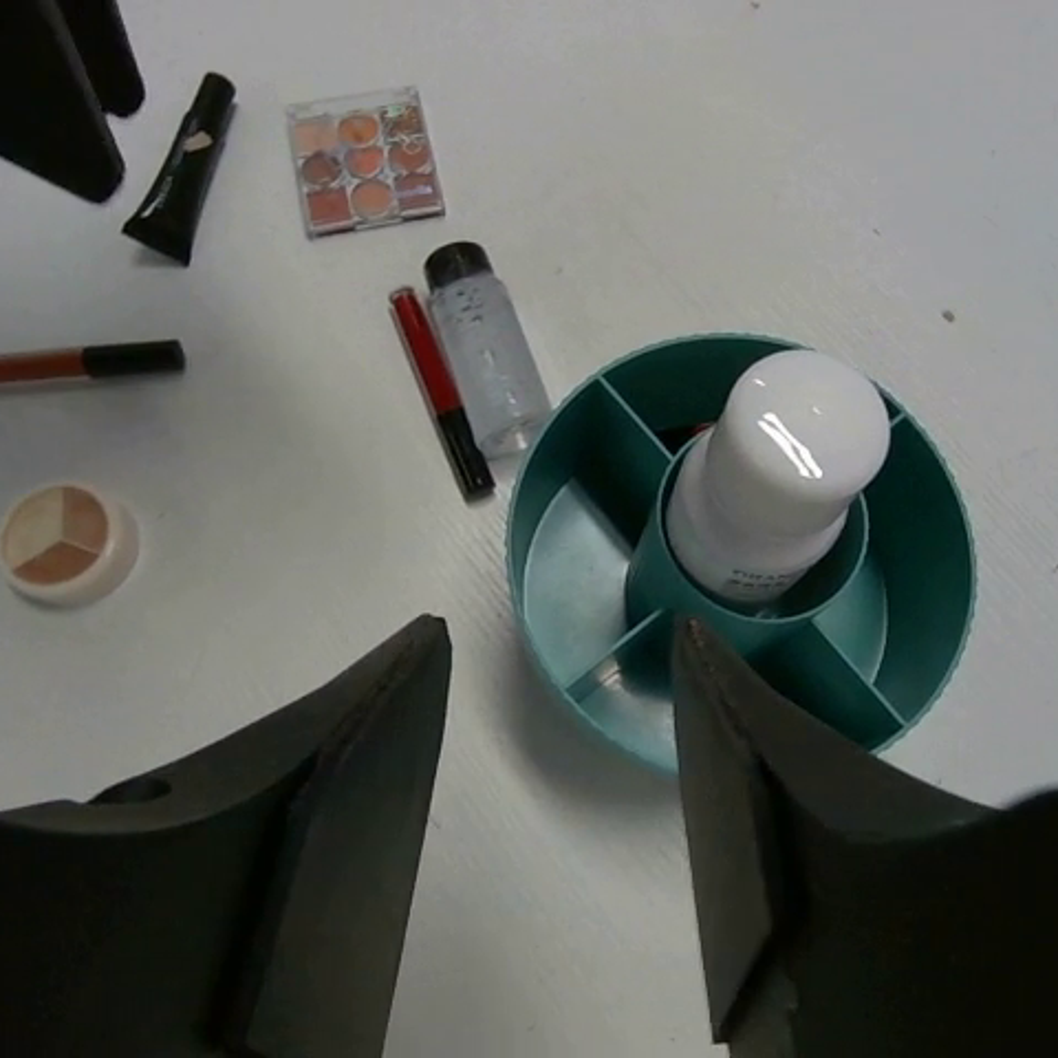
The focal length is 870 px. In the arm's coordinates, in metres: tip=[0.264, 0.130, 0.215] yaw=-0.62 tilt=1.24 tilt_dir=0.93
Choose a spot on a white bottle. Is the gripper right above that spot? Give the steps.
White bottle: pixel (768, 483)
Spot straight below the gripper: (543, 761)
Offset right in the image ≈ 0.044 m
Offset up in the image ≈ 0.040 m
Image right, in the arm's axes = (cos(yaw), sin(yaw)) = (cos(-0.62), sin(-0.62)) = (0.814, -0.581)
Image up, in the arm's axes = (-sin(yaw), cos(yaw)) = (0.581, 0.814)
Move = offset right * image right + offset up * image up = 0.044 * (0.814, -0.581) + 0.040 * (0.581, 0.814) = (0.059, 0.007) m
Goal = tip + move = (0.264, 0.130) + (0.059, 0.007) = (0.323, 0.137) m
Length of the move = sqrt(0.059^2 + 0.007^2) = 0.059 m
Lined up (within 0.02 m)? 0.059 >= 0.02, so no
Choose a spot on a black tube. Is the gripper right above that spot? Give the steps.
Black tube: pixel (166, 219)
Spot straight below the gripper: (543, 761)
Offset right in the image ≈ -0.178 m
Offset up in the image ≈ 0.232 m
Image right, in the arm's axes = (cos(yaw), sin(yaw)) = (cos(-0.62), sin(-0.62)) = (0.814, -0.581)
Image up, in the arm's axes = (-sin(yaw), cos(yaw)) = (0.581, 0.814)
Move = offset right * image right + offset up * image up = -0.178 * (0.814, -0.581) + 0.232 * (0.581, 0.814) = (-0.010, 0.292) m
Goal = tip + move = (0.264, 0.130) + (-0.010, 0.292) = (0.254, 0.422) m
Length of the move = sqrt((-0.010)^2 + 0.292^2) = 0.292 m
Lined up (within 0.02 m)? 0.292 >= 0.02, so no
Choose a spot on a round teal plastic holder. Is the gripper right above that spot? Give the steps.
Round teal plastic holder: pixel (862, 640)
Spot straight below the gripper: (543, 761)
Offset right in the image ≈ 0.121 m
Offset up in the image ≈ 0.045 m
Image right, in the arm's axes = (cos(yaw), sin(yaw)) = (cos(-0.62), sin(-0.62)) = (0.814, -0.581)
Image up, in the arm's axes = (-sin(yaw), cos(yaw)) = (0.581, 0.814)
Move = offset right * image right + offset up * image up = 0.121 * (0.814, -0.581) + 0.045 * (0.581, 0.814) = (0.125, -0.034) m
Goal = tip + move = (0.264, 0.130) + (0.125, -0.034) = (0.389, 0.096) m
Length of the move = sqrt(0.125^2 + (-0.034)^2) = 0.130 m
Lined up (within 0.02 m)? 0.130 >= 0.02, so no
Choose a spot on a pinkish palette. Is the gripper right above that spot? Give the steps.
Pinkish palette: pixel (362, 153)
Spot straight below the gripper: (543, 761)
Offset right in the image ≈ -0.097 m
Offset up in the image ≈ 0.282 m
Image right, in the arm's axes = (cos(yaw), sin(yaw)) = (cos(-0.62), sin(-0.62)) = (0.814, -0.581)
Image up, in the arm's axes = (-sin(yaw), cos(yaw)) = (0.581, 0.814)
Move = offset right * image right + offset up * image up = -0.097 * (0.814, -0.581) + 0.282 * (0.581, 0.814) = (0.085, 0.286) m
Goal = tip + move = (0.264, 0.130) + (0.085, 0.286) = (0.349, 0.416) m
Length of the move = sqrt(0.085^2 + 0.286^2) = 0.298 m
Lined up (within 0.02 m)? 0.298 >= 0.02, so no
